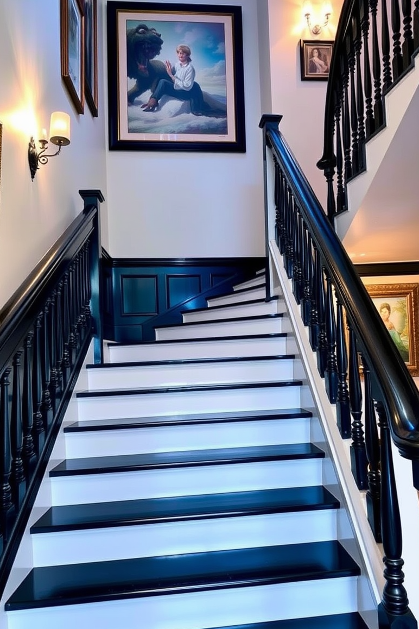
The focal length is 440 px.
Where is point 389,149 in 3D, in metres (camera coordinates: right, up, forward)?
(0.86, 0.78, 2.16)

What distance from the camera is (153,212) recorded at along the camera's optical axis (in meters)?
4.24

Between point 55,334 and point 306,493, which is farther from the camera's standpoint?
point 55,334

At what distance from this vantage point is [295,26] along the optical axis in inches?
165

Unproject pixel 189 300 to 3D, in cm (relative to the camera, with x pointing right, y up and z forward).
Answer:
(-19, 12, 413)

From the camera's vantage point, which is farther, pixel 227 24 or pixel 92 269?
pixel 227 24

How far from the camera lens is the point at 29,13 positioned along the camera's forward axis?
6.88 feet

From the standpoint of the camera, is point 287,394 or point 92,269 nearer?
point 287,394

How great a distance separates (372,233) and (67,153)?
79.0 inches

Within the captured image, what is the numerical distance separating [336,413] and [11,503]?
120 centimetres

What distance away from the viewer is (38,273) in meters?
1.71

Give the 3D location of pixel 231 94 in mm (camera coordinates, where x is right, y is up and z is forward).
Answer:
(212, 2118, 4425)

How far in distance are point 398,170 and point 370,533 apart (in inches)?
69.0

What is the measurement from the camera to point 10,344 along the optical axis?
4.46ft

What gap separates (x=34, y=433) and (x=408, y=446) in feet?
4.12

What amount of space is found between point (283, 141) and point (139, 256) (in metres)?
1.90

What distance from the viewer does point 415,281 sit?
4.16m

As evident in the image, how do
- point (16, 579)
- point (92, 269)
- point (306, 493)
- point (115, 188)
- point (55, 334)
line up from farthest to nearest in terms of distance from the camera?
point (115, 188)
point (92, 269)
point (55, 334)
point (306, 493)
point (16, 579)

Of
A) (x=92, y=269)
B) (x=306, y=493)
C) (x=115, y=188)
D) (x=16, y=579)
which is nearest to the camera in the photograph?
(x=16, y=579)

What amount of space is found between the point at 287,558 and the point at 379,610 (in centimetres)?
33

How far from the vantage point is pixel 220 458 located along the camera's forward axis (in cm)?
174

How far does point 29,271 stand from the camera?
195 centimetres

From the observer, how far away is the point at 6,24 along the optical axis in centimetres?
180
